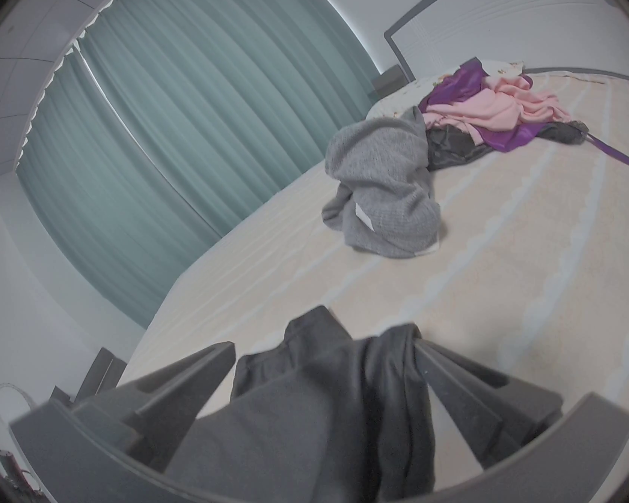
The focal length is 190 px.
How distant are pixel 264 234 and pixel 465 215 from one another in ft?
1.605

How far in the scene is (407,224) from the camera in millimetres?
155

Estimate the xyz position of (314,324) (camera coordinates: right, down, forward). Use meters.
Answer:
(0.000, 0.068, 0.175)

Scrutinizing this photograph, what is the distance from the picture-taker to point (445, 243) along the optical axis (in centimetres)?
16.4

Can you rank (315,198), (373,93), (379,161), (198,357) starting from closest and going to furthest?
(198,357) → (379,161) → (315,198) → (373,93)

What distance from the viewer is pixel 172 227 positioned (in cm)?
134.1

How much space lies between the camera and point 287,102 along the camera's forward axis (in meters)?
1.099

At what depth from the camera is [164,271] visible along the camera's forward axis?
1501mm

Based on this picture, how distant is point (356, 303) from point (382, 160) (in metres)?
0.151

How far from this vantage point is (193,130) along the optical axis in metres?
1.059

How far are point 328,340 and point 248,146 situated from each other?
1.387m

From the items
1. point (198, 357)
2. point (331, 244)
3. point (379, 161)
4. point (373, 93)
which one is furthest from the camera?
point (373, 93)

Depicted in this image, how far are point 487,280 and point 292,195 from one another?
2.294ft

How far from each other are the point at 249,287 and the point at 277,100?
130.7 centimetres

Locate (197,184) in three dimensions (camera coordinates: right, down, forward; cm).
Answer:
(-84.8, -48.4, 123.8)

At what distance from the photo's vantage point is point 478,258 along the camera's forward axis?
0.132 meters

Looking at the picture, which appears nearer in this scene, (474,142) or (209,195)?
(474,142)

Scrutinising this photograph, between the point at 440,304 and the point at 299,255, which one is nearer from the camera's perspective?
the point at 440,304

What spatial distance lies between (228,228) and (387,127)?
4.718ft

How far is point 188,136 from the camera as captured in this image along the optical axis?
106.9 cm

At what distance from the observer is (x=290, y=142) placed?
1.234 meters

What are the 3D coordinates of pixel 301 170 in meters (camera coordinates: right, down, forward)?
(-0.093, -0.582, 1.346)

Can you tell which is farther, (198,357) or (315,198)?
(315,198)
